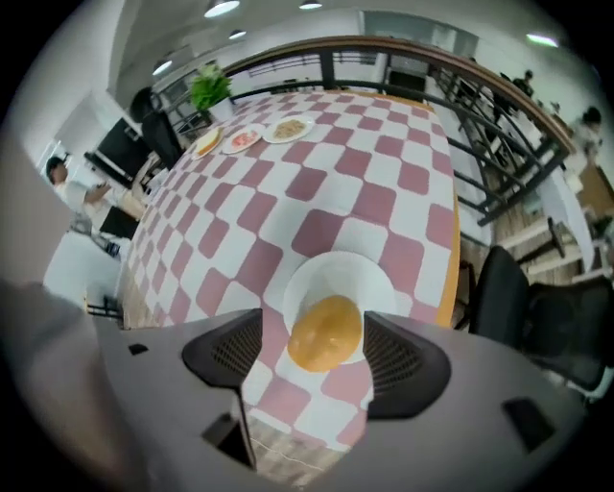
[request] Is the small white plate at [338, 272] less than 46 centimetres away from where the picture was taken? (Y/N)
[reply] Y
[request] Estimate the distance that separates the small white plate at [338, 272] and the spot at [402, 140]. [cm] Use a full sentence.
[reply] The distance of the small white plate at [338, 272] from the spot at [402, 140] is about 35.9 centimetres.
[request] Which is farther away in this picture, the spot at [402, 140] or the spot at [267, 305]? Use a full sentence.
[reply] Of the spot at [402, 140] and the spot at [267, 305], the camera is farther from the spot at [402, 140].
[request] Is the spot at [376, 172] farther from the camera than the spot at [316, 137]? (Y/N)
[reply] N
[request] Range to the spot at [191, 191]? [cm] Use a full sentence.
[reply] The spot at [191, 191] is at a depth of 35.4 centimetres.
